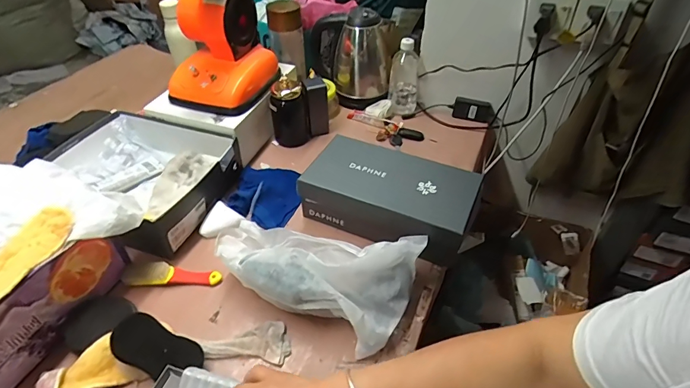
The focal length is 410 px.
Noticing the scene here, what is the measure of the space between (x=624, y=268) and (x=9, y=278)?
136.5 cm

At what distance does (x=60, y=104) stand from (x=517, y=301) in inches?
53.25

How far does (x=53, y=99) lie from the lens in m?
1.132

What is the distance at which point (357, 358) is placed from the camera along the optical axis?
1.891 ft

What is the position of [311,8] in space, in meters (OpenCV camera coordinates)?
(-0.087, -0.481, 1.053)

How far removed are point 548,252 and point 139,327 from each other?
1.081m

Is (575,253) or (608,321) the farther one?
(575,253)

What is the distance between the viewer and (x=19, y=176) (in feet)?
1.961

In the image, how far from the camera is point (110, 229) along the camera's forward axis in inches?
22.84

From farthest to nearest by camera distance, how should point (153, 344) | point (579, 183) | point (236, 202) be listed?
point (579, 183)
point (236, 202)
point (153, 344)

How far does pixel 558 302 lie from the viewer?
0.943m

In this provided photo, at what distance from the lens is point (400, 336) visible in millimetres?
609

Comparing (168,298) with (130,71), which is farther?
(130,71)

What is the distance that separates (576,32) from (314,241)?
2.199 feet

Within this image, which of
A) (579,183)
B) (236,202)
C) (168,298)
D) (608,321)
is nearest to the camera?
(608,321)

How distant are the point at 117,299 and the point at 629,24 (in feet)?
3.540

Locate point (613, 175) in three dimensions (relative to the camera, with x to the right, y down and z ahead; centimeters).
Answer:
(64.4, -4.5, 97.6)

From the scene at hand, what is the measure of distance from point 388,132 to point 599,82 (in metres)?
0.476

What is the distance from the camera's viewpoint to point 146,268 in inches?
26.68

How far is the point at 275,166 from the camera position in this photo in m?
0.909

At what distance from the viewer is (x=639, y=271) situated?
114.0 cm

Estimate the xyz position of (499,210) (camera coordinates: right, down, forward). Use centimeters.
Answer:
(43.8, 4.8, 115.4)

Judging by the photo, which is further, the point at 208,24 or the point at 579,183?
the point at 579,183
